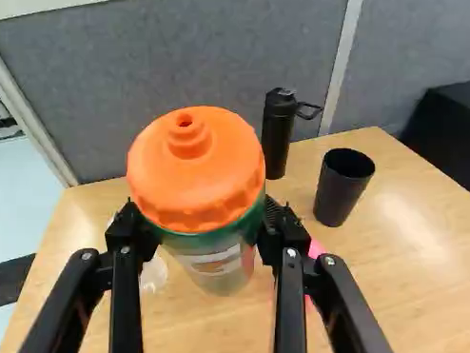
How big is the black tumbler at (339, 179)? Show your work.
True size ≈ 17.1 cm
Endpoints: (317, 219), (356, 151)
Size in the image = √((356 - 317)² + (219 - 151)²) = 78 px
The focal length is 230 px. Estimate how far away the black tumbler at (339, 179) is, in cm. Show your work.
Distance from the camera = focal length · true size / size in the image = 230 · 17.1 / 78 = 50.4 cm
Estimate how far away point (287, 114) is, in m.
0.509
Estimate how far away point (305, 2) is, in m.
0.537
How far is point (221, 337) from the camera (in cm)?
37.3
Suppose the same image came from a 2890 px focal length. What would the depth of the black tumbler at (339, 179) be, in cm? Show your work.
Distance from the camera = focal length · true size / size in the image = 2890 · 17.1 / 78 = 633.6 cm
